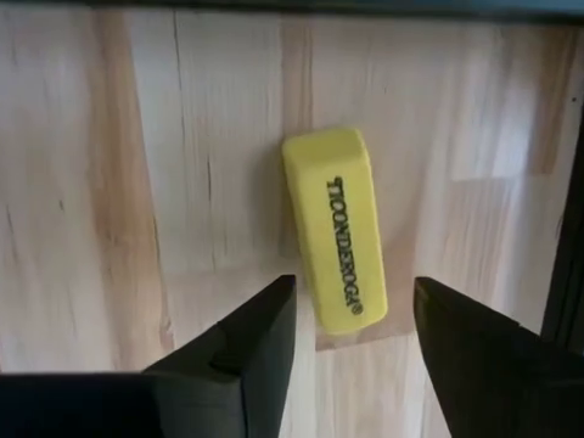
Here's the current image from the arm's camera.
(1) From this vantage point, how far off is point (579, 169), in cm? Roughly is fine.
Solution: Close to 14 centimetres.
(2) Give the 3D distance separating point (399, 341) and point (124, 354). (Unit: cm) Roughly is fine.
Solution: Somewhere around 9 centimetres.
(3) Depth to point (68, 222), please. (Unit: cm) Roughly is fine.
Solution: Its depth is about 11 centimetres.
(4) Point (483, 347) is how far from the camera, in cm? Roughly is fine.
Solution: 7 centimetres from the camera.
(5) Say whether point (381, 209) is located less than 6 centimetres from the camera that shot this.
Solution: No
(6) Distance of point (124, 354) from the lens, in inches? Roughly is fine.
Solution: Somewhere near 5 inches.
